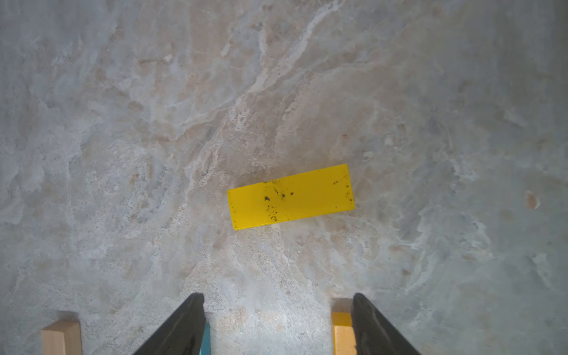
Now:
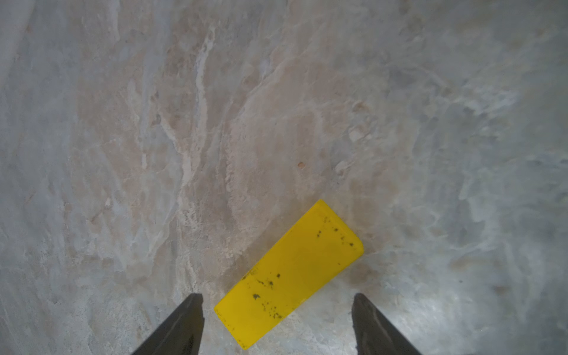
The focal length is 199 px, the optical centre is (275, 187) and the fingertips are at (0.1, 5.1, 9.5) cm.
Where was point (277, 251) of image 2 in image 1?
[300, 178]
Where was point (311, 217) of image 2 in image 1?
[334, 170]
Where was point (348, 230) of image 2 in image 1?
[352, 192]
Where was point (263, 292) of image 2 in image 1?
[274, 198]
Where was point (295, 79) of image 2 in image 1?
[376, 79]
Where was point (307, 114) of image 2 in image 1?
[369, 107]
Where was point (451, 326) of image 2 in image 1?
[369, 280]
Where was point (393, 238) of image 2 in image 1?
[370, 215]
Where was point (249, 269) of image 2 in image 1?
[264, 182]
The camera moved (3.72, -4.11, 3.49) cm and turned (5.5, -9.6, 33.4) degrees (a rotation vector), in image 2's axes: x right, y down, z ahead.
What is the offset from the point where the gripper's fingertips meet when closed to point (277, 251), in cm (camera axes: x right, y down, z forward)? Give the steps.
In image 1: (300, 178)
Lens distortion: small
Without the rotation = (300, 178) rotated by (-5.5, 9.6, -33.4) degrees = (329, 174)
Parallax in y = 174 - 251 = -77 px
Pixels from centre = 174 - 187 = -13 px
Depth = (focal length * move down - pixels from centre * move ahead) / parallax = (199 * (-4.11) - (-13) * 3.49) / (-77) = (-817.89 - (-45.37)) / (-77) = -772.52 / (-77) = 10.0 cm
Right of the camera: about 0.1 cm
Down from the camera: about 3.0 cm
From the fingertips = (right, down, depth) - fingertips = (0.1, 3.0, 10.0) - (0.1, 5.1, 9.5) = (0.0, -2.1, 0.5) cm
Between the fingers? maybe
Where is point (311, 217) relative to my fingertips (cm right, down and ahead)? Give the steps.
In image 1: (334, 170)
Lens distortion: small
Without the rotation = (334, 170) rotated by (-5.5, 9.6, -33.4) degrees = (355, 147)
Parallax in y = 147 - 217 = -70 px
Pixels from centre = 147 - 187 = -40 px
Depth = (focal length * move down - pixels from centre * move ahead) / parallax = (199 * (-4.11) - (-40) * 3.49) / (-70) = (-817.89 - (-139.6)) / (-70) = -678.29 / (-70) = 9.7 cm
Right of the camera = (x - centre x) * depth / focal length = (311 - 275) * 9.7 / 199 = 1.8 cm
Down from the camera = (y - centre y) * depth / focal length = (217 - 187) * 9.7 / 199 = 1.5 cm
From the fingertips = (right, down, depth) - fingertips = (1.8, 1.5, 9.7) - (0.1, 5.1, 9.5) = (1.7, -3.6, 0.2) cm
Between the fingers? no
